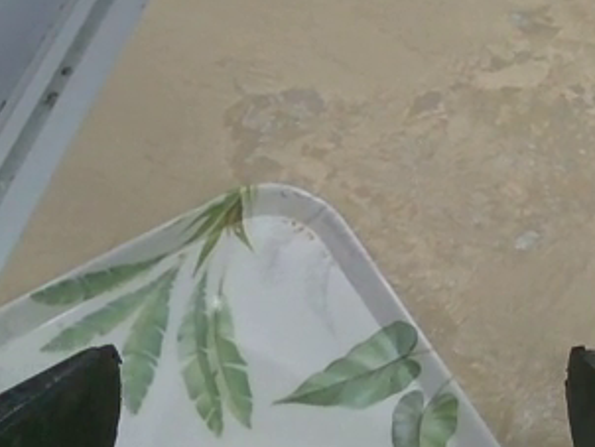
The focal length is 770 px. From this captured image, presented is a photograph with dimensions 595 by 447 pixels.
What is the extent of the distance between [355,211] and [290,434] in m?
0.123

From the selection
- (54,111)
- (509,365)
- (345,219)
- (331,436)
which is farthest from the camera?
(54,111)

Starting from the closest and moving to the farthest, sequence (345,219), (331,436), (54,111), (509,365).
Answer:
(331,436) < (509,365) < (345,219) < (54,111)

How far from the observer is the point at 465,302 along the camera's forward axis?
0.397 metres

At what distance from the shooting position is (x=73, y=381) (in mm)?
130

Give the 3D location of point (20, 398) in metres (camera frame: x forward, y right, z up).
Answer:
(0.119, -0.041, -0.026)

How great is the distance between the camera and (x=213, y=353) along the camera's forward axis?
1.222ft

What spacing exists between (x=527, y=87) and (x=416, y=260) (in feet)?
0.445

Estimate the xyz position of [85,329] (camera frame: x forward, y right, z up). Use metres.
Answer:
(0.374, -0.099, -0.050)

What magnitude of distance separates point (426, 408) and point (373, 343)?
41mm

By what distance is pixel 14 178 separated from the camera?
16.71 inches

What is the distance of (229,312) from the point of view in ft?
1.251

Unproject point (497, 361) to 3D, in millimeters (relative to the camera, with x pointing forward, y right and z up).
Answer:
(386, 103, -71)

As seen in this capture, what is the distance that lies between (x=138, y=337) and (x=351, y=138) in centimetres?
15.7

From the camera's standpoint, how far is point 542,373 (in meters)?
0.385

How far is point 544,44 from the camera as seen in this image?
0.466 meters

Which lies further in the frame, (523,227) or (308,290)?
(523,227)

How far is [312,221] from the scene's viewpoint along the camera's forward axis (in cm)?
40.2

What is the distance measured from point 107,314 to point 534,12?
31.4 centimetres

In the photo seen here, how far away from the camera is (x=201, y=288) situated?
38.5cm

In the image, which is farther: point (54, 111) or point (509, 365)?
point (54, 111)

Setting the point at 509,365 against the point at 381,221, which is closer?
the point at 509,365

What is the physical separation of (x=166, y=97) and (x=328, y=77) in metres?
0.091
